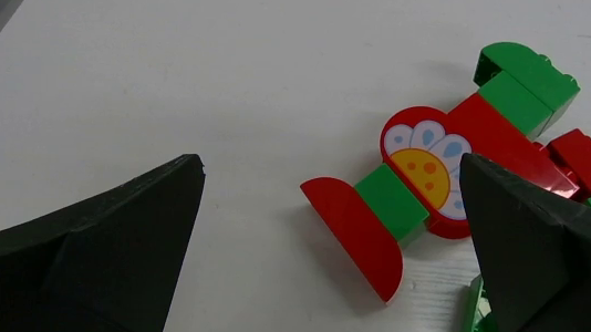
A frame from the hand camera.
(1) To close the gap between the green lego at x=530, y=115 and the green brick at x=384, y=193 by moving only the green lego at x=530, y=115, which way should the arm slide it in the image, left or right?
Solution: left
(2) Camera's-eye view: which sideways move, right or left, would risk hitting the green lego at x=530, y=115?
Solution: right
